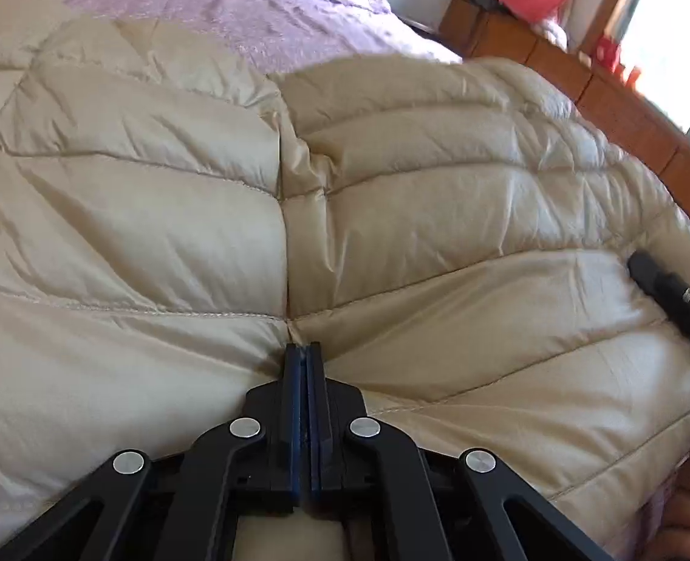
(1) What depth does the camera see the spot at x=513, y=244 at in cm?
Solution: The camera is 13.1 cm from the spot at x=513, y=244.
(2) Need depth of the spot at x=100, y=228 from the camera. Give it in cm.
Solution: Somewhere near 8.9 cm.
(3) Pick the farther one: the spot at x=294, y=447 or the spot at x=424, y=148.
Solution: The spot at x=424, y=148 is deeper.
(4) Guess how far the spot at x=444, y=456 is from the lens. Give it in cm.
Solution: 7.4 cm.
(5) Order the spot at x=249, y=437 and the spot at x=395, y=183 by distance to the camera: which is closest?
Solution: That would be the spot at x=249, y=437.
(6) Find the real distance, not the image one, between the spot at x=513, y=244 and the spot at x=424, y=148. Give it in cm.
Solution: ~5.1 cm
